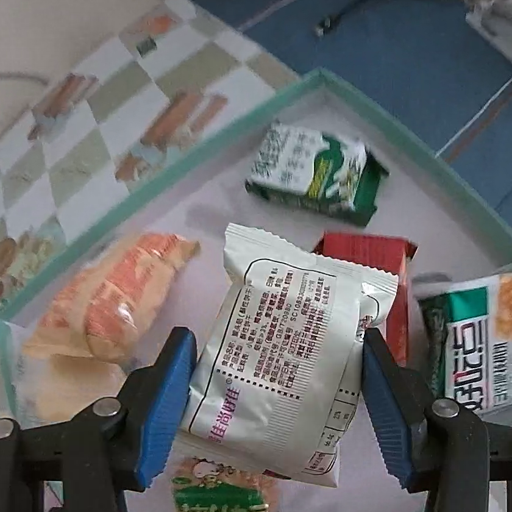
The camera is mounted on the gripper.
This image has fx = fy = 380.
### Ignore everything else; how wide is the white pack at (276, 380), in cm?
around 4.8 cm

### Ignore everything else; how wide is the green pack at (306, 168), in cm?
around 4.4 cm

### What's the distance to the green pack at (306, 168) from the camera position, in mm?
around 198 mm

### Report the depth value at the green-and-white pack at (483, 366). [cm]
around 13.0 cm

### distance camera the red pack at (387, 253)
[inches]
around 6.6 in

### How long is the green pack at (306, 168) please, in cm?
around 7.0 cm

